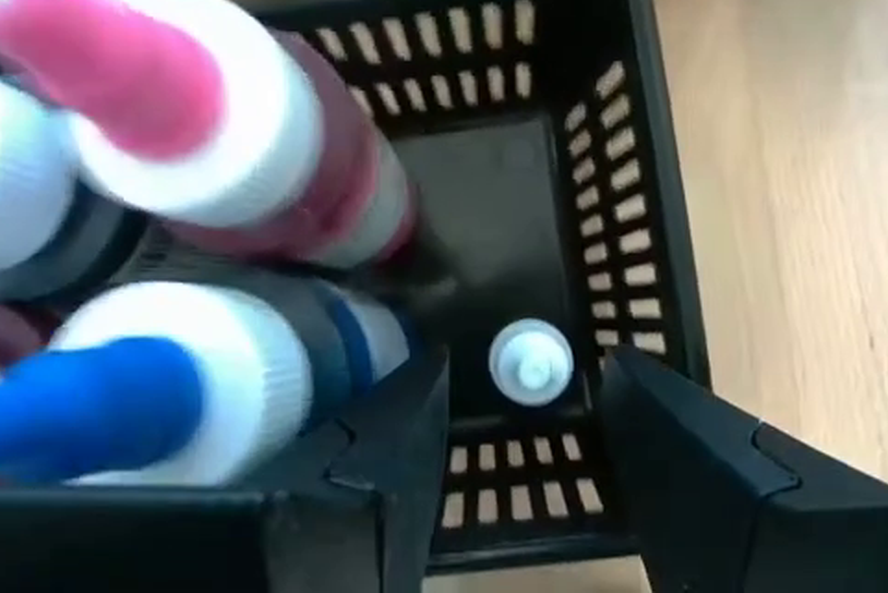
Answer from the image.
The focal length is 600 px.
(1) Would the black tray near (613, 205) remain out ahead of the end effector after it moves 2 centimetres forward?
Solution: yes
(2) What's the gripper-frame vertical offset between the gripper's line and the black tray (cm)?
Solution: up 2.3 centimetres
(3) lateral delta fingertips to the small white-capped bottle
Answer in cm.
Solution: right 0.2 centimetres
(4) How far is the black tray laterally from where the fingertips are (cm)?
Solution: right 2.1 centimetres
